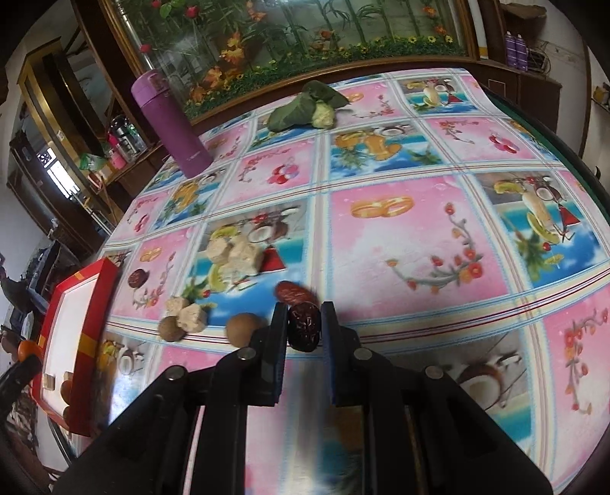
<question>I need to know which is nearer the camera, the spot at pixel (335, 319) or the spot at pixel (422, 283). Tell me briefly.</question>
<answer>The spot at pixel (335, 319), it seems.</answer>
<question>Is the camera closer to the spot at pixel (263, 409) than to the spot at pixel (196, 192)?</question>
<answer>yes</answer>
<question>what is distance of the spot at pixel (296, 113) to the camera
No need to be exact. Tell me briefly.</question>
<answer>Estimated at 33 cm.</answer>
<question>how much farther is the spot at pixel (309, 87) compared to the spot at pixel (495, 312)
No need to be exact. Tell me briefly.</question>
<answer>About 20 cm further away.</answer>
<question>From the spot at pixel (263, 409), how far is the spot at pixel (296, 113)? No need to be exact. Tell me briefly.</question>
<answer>About 39 cm, straight-line.</answer>
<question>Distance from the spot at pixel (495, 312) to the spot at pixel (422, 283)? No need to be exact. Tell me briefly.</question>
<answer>roughly 5 cm</answer>
